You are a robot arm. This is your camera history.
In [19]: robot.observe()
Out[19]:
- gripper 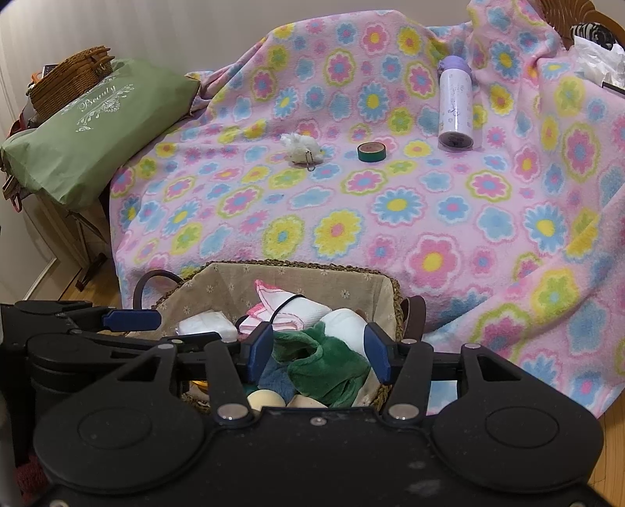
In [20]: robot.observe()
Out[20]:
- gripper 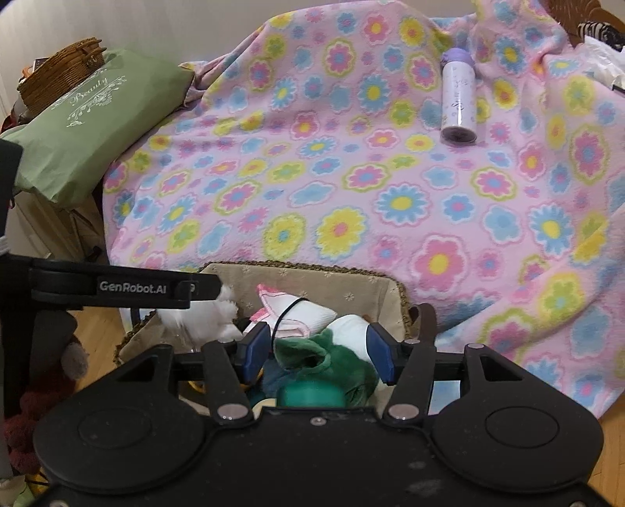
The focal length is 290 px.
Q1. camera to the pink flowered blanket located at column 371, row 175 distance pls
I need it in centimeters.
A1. approximately 39.4 cm

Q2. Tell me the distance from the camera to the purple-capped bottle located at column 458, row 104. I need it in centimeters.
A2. approximately 39.3 cm

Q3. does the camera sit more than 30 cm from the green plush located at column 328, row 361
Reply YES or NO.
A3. NO

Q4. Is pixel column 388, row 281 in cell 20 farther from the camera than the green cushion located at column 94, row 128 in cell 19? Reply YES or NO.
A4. NO

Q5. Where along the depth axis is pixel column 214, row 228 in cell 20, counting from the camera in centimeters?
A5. approximately 37.6 cm

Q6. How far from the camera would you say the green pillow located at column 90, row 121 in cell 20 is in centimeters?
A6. approximately 40.6 cm

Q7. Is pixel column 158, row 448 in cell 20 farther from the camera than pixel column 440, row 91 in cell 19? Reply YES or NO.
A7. NO

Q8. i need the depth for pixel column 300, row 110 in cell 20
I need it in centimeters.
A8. approximately 53.1 cm

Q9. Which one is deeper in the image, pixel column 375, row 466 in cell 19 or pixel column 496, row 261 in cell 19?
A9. pixel column 496, row 261 in cell 19

